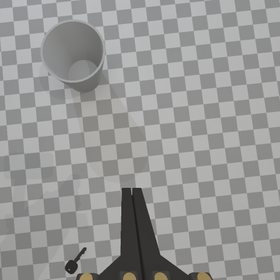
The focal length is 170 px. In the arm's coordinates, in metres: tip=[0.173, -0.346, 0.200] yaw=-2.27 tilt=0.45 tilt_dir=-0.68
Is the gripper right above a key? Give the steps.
Key: pixel (73, 263)
Spot straight below the gripper: (121, 167)
Offset right in the picture ~ -0.086 m
Offset up in the picture ~ -0.169 m
Picture right, in the arm's axes = (cos(yaw), sin(yaw)) = (cos(-2.27), sin(-2.27)) = (-0.644, -0.765)
Picture up, in the arm's axes = (-sin(yaw), cos(yaw)) = (0.765, -0.644)
Move = offset right * picture right + offset up * picture up = -0.086 * (-0.644, -0.765) + (-0.169) * (0.765, -0.644) = (-0.074, 0.175) m
Target = tip + move = (0.173, -0.346) + (-0.074, 0.175) = (0.099, -0.171) m
Length of the move = sqrt((-0.074)**2 + 0.175**2) = 0.190 m
Lined up (within 0.02 m)? 0.190 >= 0.02, so no
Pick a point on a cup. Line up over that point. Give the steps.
Cup: pixel (74, 54)
Spot straight below the gripper: (121, 167)
Offset right in the picture ~ -0.084 m
Offset up in the picture ~ 0.199 m
Picture right, in the arm's axes = (cos(yaw), sin(yaw)) = (cos(-2.27), sin(-2.27)) = (-0.644, -0.765)
Picture up, in the arm's axes = (-sin(yaw), cos(yaw)) = (0.765, -0.644)
Move = offset right * picture right + offset up * picture up = -0.084 * (-0.644, -0.765) + 0.199 * (0.765, -0.644) = (0.206, -0.064) m
Target = tip + move = (0.173, -0.346) + (0.206, -0.064) = (0.379, -0.410) m
Length of the move = sqrt(0.206**2 + (-0.064)**2) = 0.216 m
Already lined up (within 0.02 m)? 0.216 >= 0.02, so no
